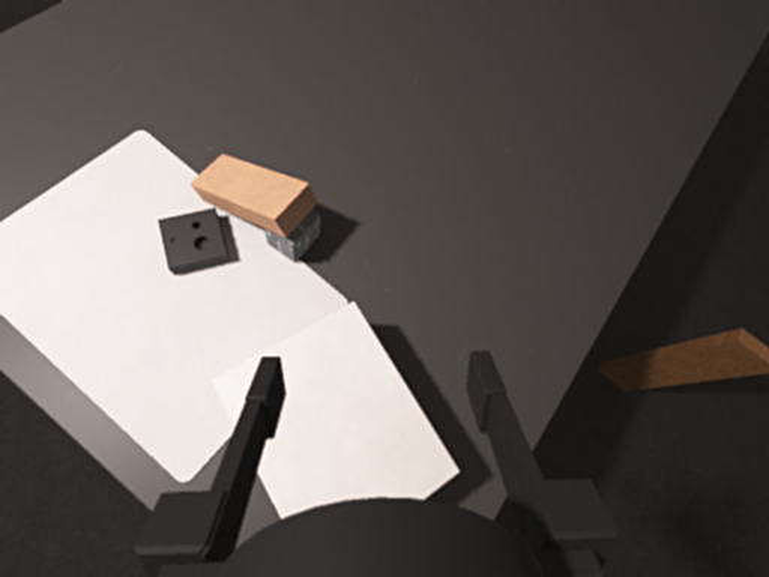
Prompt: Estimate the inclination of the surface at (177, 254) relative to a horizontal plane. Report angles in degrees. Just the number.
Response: 0

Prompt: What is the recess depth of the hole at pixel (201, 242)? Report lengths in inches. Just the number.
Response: 0.4

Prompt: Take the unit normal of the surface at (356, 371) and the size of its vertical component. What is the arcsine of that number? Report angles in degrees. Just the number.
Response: 90

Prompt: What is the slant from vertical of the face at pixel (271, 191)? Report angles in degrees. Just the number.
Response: 64

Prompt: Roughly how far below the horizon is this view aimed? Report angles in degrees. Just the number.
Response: 69

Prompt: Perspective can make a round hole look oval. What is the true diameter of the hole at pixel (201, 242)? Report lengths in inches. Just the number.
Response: 0.8

